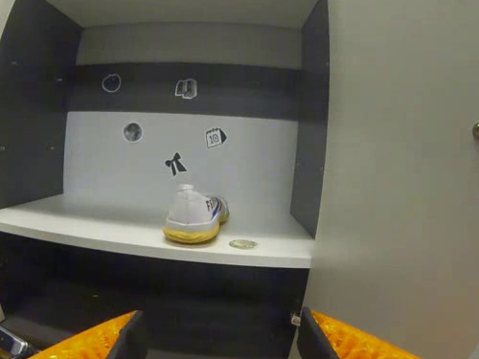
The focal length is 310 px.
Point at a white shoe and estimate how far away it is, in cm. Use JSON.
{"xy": [198, 213], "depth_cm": 37.3}
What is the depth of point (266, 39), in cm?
56.5
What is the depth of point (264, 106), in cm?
59.1
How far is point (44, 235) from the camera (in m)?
0.367
